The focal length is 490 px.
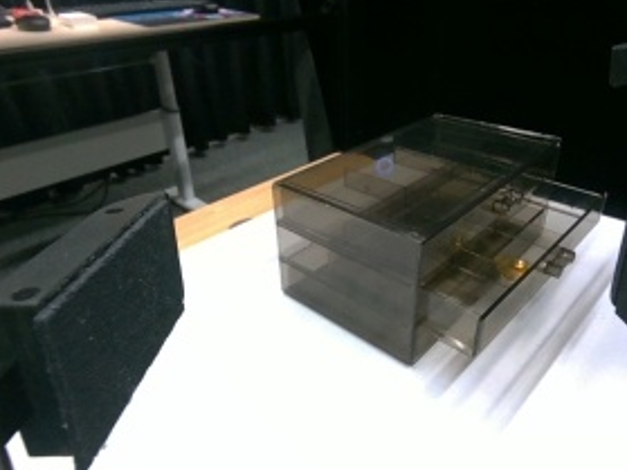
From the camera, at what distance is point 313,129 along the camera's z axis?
164.2 cm

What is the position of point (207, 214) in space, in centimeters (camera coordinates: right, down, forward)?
(-12.1, -2.4, 58.5)

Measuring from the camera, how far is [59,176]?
1.756 metres

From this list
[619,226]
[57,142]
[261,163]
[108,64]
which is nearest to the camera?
[619,226]

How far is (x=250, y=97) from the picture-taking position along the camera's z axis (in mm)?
2670

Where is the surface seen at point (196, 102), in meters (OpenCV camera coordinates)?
(-0.564, -0.649, 2.456)

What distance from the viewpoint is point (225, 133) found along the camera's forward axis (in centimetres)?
263.6

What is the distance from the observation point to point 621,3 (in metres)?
0.774

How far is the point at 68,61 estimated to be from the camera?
1.089 meters

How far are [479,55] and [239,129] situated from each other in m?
1.771

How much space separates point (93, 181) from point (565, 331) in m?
2.228

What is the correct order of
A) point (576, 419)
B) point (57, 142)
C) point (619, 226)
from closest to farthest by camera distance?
1. point (576, 419)
2. point (619, 226)
3. point (57, 142)

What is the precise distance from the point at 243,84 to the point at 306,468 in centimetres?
253.5

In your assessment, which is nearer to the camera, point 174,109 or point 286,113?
point 174,109

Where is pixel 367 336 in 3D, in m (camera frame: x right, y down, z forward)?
(0.040, 0.074, 0.357)

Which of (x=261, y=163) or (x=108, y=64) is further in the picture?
(x=261, y=163)

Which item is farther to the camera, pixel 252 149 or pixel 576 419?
pixel 252 149

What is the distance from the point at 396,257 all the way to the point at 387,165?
176 mm

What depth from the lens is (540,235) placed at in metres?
0.455

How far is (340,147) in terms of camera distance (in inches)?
64.89

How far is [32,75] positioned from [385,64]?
1365mm

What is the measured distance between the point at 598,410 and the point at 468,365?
86mm

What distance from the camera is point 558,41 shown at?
2.967 feet
